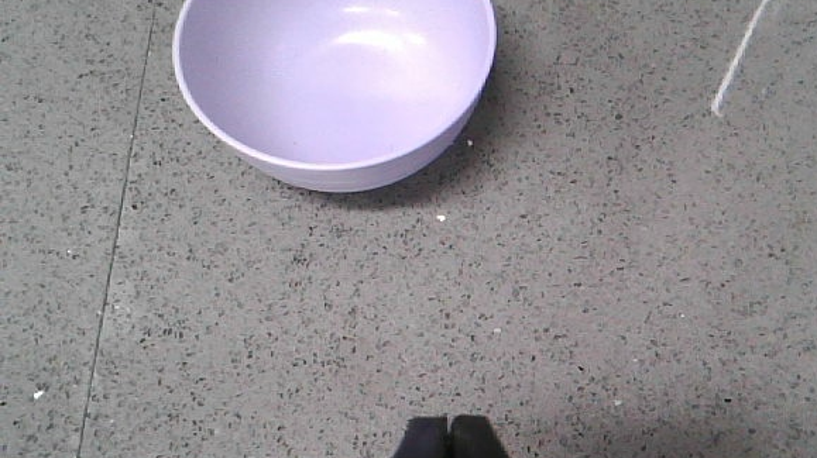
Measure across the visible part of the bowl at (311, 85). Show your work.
Actual span: about 12.3 cm
Opposite edges: (178, 85), (484, 85)
Span in pixels = 484 - 178 = 306 px
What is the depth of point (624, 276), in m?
0.31
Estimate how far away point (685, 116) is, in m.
0.34
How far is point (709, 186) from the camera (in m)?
0.33
